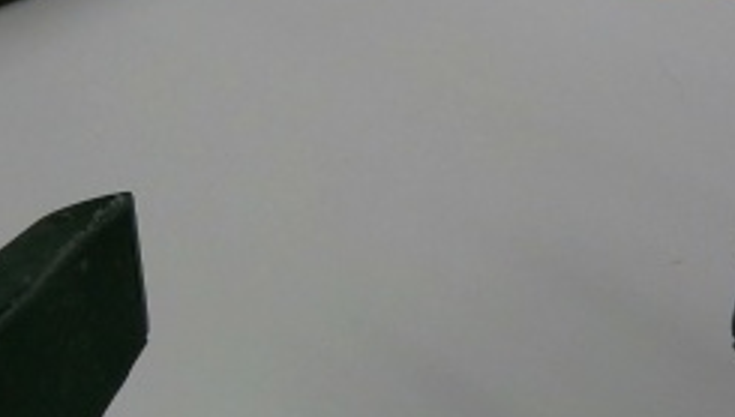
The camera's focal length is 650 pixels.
Q1. Distance from camera to the spot at (88, 154): does it exceed 20 cm?
A. Yes
B. No
A1. A

Q2. Of the spot at (688, 106) and the spot at (718, 199), which is a longer way from the camera?
A. the spot at (688, 106)
B. the spot at (718, 199)
A2. A

Q3. Check whether the distance from the camera to the spot at (556, 52) exceeds 80 cm.
A. No
B. Yes
A3. A

Q4. Is the spot at (499, 160) in front of the spot at (526, 376), as seen from the camera?
A. Yes
B. No
A4. B

Q5. Depth reading at the spot at (262, 229)?
A. 26.9 cm
B. 52.5 cm
A5. A

Q6. What's the length of the vector from the spot at (526, 376) to the spot at (262, 229)?
A. 20.7 cm
B. 3.9 cm
C. 11.8 cm
D. 6.8 cm
A6. C

